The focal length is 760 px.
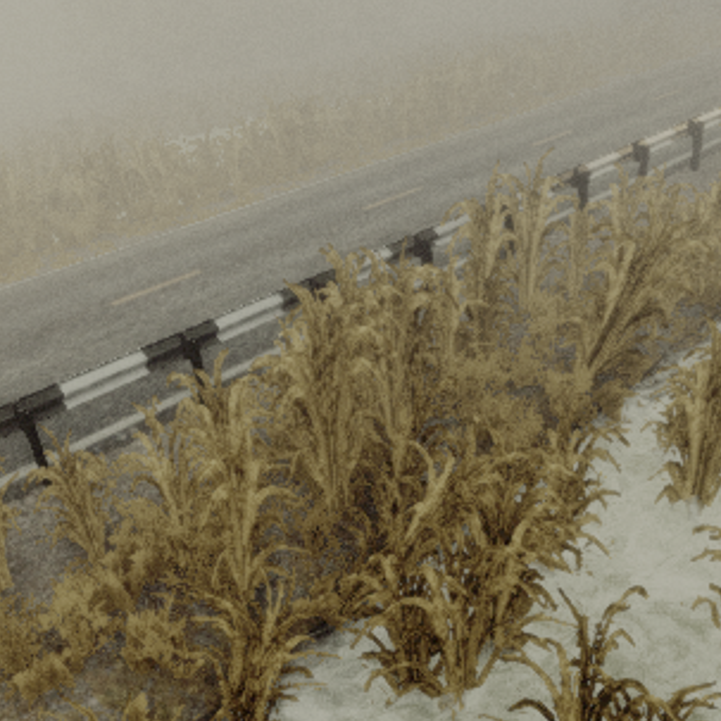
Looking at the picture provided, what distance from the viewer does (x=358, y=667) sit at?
5.41 meters

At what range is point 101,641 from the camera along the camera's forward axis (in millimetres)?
4995

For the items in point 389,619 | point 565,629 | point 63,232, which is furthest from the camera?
point 63,232

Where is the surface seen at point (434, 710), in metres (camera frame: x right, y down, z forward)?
(0.51, 2.48, 5.19)

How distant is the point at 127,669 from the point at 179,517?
4.54 feet

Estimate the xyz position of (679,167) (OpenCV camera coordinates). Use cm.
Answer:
(612, -362, 1658)

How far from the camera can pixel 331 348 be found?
6006 millimetres

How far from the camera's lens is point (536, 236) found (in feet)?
33.7

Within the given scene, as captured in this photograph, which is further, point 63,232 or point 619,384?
point 63,232

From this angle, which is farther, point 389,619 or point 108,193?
point 108,193

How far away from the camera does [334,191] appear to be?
704 inches

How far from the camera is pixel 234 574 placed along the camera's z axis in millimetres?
5228

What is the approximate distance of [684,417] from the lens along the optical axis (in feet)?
22.4

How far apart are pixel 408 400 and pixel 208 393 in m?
2.64

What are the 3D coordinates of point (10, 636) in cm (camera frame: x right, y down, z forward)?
(-247, 194, 490)

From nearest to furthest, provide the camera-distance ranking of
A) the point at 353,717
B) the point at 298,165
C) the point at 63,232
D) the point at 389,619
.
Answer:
the point at 389,619, the point at 353,717, the point at 63,232, the point at 298,165

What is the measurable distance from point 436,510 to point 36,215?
16.9 metres

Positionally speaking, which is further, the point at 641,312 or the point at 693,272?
the point at 693,272

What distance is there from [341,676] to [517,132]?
740 inches
